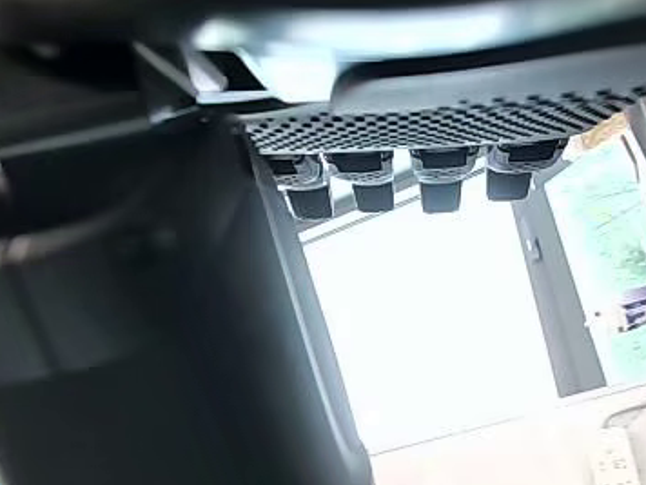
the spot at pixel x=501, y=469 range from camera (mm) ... 997
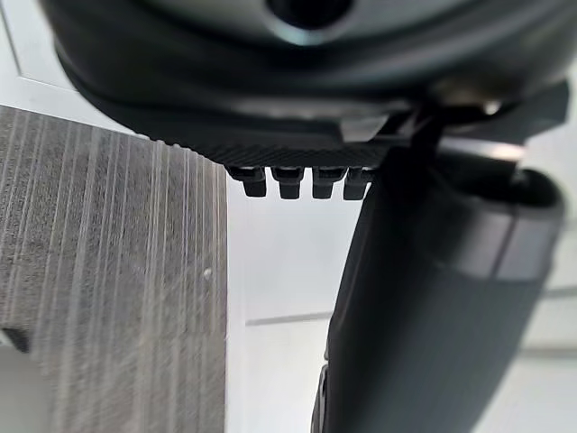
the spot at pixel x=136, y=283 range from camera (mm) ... 547
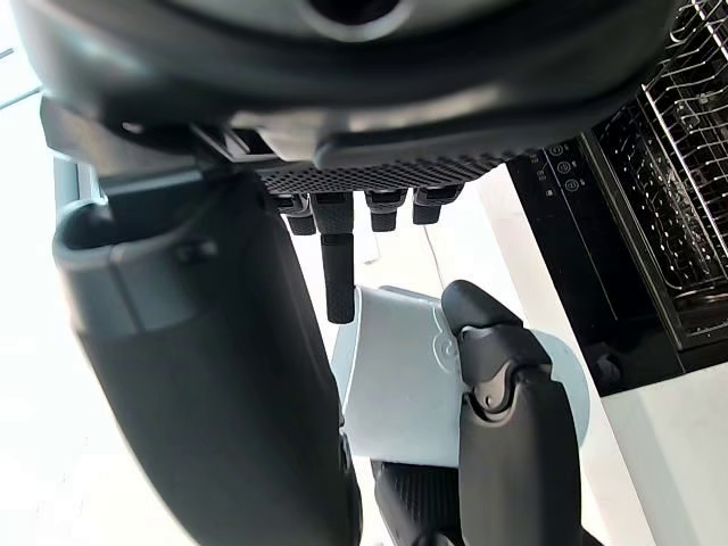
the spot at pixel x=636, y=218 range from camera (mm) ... 415
